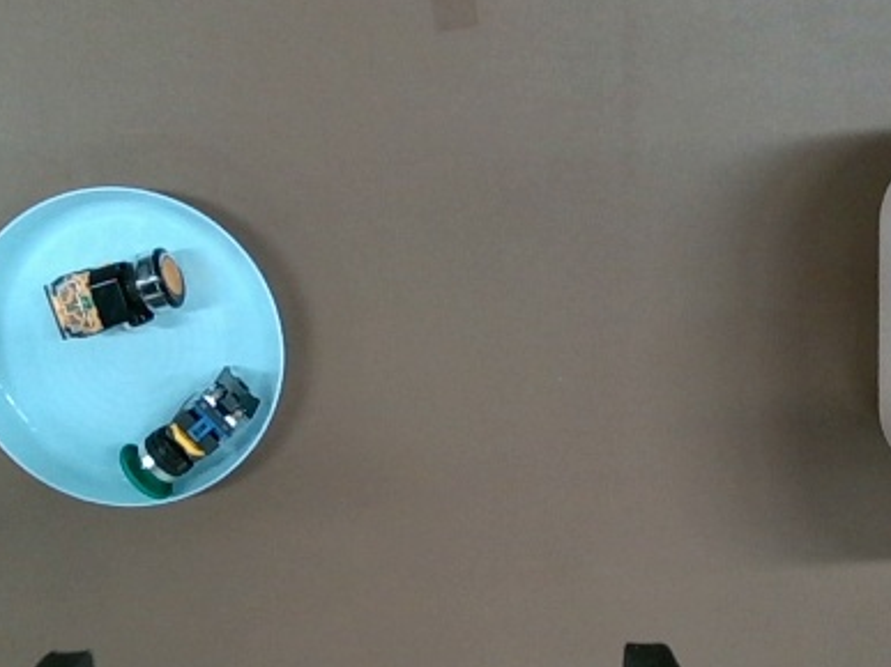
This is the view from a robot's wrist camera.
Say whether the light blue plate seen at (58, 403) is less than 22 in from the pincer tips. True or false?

true

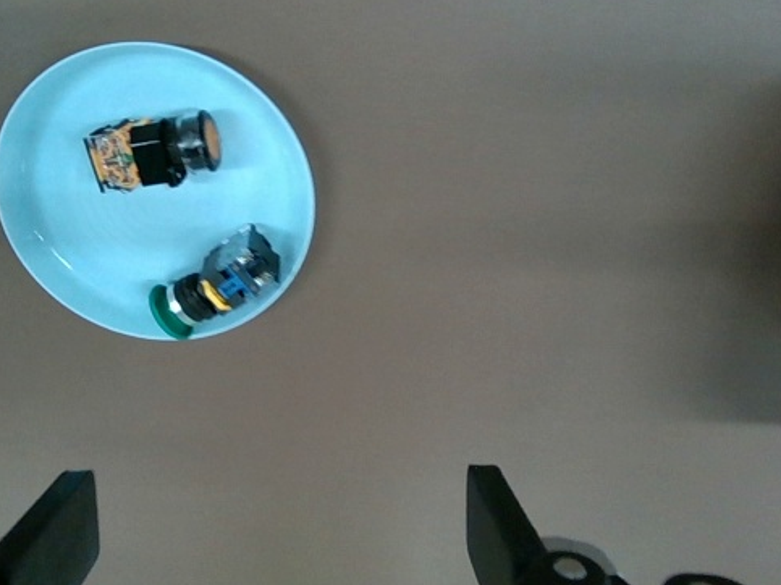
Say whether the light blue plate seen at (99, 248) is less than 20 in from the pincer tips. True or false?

true

